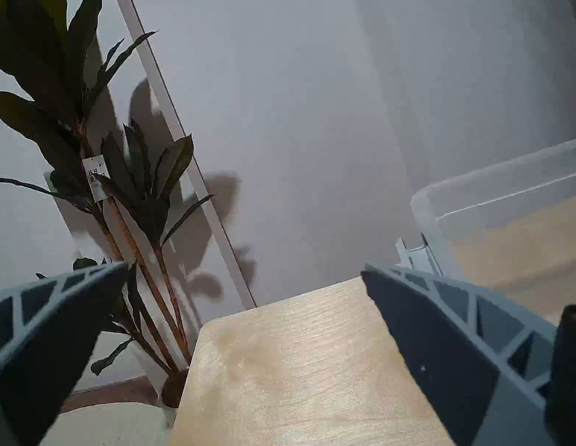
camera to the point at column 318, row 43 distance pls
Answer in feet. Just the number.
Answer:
4.1
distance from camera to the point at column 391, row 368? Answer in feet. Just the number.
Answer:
1.2
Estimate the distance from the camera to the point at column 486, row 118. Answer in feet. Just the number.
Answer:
4.1
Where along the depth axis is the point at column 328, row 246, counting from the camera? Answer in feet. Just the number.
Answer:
5.0
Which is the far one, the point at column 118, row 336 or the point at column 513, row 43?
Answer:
point at column 118, row 336
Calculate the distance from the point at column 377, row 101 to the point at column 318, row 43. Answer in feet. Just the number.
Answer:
1.0
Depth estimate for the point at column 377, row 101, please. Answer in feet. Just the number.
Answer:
4.4
